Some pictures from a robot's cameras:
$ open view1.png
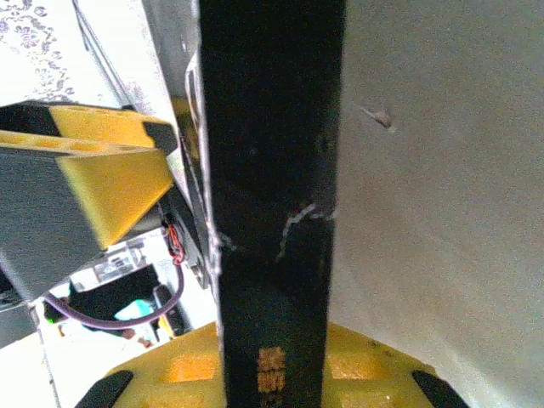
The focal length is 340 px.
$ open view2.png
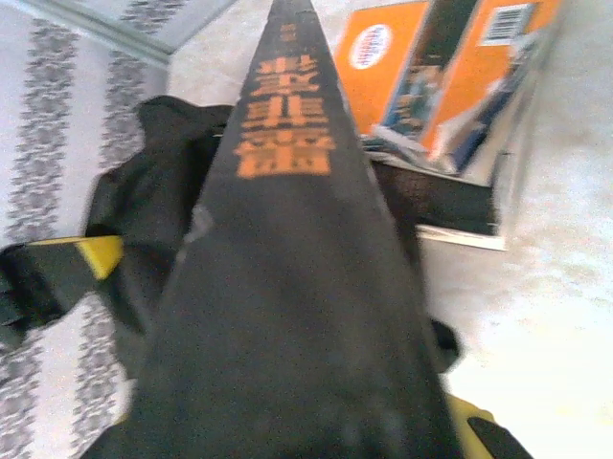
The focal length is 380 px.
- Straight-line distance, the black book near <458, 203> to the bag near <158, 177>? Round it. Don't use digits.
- twenty-five centimetres
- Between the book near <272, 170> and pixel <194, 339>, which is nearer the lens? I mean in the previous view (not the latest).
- the book near <272, 170>
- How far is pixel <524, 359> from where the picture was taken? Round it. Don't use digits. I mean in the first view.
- seven centimetres
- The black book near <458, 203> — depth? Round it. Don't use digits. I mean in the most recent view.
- thirty-one centimetres
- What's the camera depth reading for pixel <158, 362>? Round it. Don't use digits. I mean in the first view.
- seven centimetres
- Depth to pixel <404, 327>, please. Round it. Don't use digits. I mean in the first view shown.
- ten centimetres
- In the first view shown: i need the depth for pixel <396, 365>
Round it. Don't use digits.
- six centimetres
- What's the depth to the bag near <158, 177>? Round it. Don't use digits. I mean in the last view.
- thirty-one centimetres
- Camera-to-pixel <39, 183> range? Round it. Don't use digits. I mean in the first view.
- ten centimetres
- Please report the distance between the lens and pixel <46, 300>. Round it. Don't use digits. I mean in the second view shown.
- twenty-eight centimetres
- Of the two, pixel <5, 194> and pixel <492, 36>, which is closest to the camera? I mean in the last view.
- pixel <492, 36>
